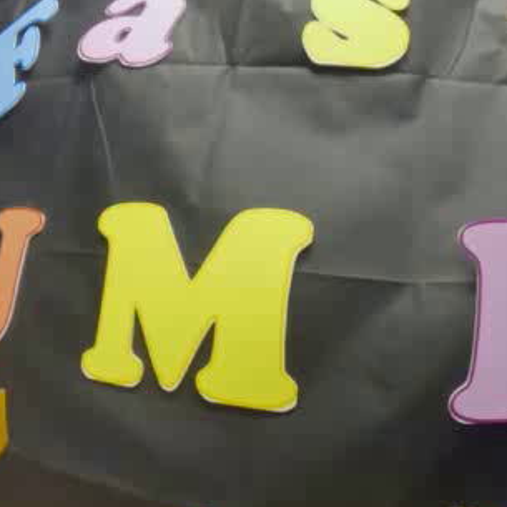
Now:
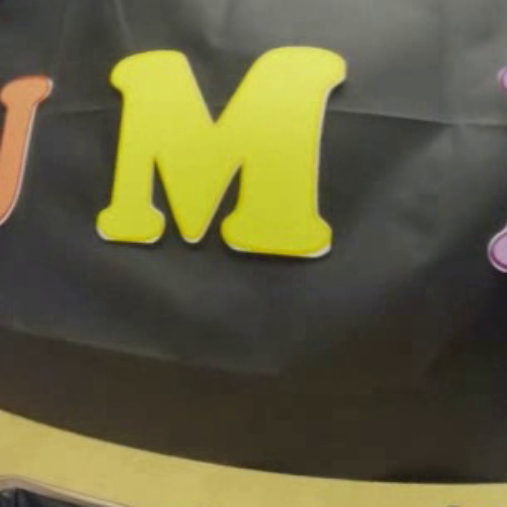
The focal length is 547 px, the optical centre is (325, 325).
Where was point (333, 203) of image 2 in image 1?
[299, 361]
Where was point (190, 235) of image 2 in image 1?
[166, 383]
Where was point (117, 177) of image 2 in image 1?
[100, 320]
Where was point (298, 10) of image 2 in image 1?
[271, 169]
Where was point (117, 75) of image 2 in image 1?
[103, 222]
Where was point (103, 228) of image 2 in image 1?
[87, 367]
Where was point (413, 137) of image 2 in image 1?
[375, 297]
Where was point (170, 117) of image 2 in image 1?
[150, 270]
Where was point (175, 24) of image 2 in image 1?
[157, 175]
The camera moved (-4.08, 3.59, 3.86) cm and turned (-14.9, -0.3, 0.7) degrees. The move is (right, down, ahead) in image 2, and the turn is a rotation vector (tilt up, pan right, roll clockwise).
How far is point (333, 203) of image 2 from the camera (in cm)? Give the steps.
Same point in image 1: (299, 361)
Lens distortion: too large to triangulate
Depth ≈ 72.2 cm
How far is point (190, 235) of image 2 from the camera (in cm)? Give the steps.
Same point in image 1: (166, 383)
Lens distortion: too large to triangulate
Depth ≈ 74.8 cm
